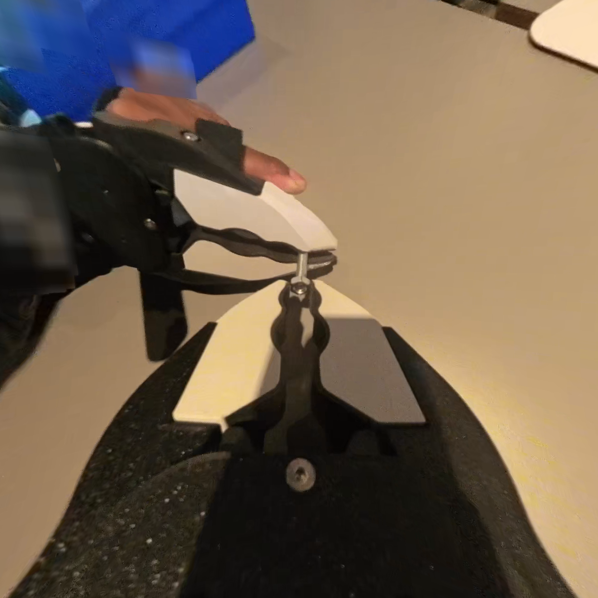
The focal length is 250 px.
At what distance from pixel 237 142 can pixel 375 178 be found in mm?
116

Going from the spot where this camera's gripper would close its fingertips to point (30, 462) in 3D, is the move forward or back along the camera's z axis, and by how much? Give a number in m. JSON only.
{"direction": "forward", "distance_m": 0.049}

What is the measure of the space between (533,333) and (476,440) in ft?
0.37

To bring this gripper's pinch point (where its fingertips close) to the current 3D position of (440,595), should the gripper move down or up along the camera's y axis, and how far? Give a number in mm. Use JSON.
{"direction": "down", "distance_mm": 53}

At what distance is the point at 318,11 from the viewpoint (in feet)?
1.04

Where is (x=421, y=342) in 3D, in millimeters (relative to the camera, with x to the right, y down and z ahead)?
(71, 25, 146)

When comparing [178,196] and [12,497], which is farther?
[12,497]

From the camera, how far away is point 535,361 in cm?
12.7

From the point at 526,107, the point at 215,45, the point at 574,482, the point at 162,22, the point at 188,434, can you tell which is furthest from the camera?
the point at 215,45

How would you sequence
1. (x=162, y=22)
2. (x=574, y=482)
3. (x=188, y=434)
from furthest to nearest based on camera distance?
(x=162, y=22), (x=574, y=482), (x=188, y=434)

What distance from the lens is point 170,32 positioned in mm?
289

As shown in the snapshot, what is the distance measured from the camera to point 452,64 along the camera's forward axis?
219mm

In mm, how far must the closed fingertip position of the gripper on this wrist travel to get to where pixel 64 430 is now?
220

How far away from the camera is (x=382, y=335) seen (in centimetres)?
8.9

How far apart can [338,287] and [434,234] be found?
73 mm

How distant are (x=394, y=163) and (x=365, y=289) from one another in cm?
10.9

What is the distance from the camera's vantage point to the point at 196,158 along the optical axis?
0.11 m

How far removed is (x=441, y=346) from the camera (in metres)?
0.14

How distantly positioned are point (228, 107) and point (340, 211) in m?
0.22

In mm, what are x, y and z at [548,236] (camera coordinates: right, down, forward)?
(146, -36, 147)

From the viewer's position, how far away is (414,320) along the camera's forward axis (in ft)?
0.50

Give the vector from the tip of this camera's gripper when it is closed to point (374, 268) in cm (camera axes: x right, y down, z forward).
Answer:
(5.2, -1.0, 2.8)

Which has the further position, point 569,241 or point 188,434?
point 569,241

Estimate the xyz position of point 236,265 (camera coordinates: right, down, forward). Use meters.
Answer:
(-0.039, -0.021, 0.157)

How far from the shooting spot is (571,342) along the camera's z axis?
0.13m

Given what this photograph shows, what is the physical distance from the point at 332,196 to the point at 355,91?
4.93 inches

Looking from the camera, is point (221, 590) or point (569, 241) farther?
point (569, 241)
